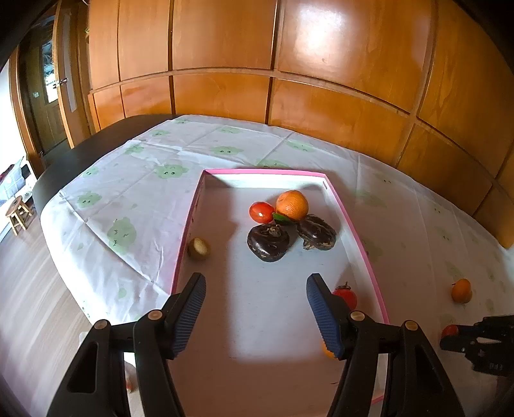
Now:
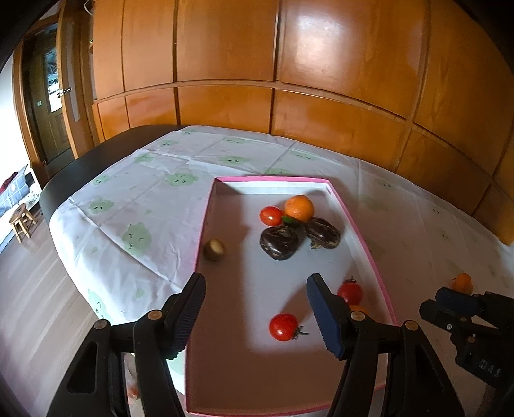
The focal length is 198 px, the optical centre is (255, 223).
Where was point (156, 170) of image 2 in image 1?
[146, 161]
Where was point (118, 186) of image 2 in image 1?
[106, 178]
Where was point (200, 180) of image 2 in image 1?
[189, 172]
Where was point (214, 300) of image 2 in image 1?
hidden
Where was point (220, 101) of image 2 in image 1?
[215, 89]
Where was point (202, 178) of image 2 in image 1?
[192, 169]
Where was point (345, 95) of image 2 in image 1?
[345, 85]
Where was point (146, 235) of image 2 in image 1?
[130, 231]
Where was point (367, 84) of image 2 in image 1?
[369, 75]
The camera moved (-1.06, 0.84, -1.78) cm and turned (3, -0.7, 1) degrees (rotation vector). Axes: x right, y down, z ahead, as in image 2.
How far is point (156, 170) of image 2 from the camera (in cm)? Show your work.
In image 1: (146, 161)
Lens distortion: too large to triangulate
Depth ≈ 37.3 cm
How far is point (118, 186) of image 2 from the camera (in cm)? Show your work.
In image 1: (106, 178)
Lens distortion: too large to triangulate
Depth ≈ 33.0 cm
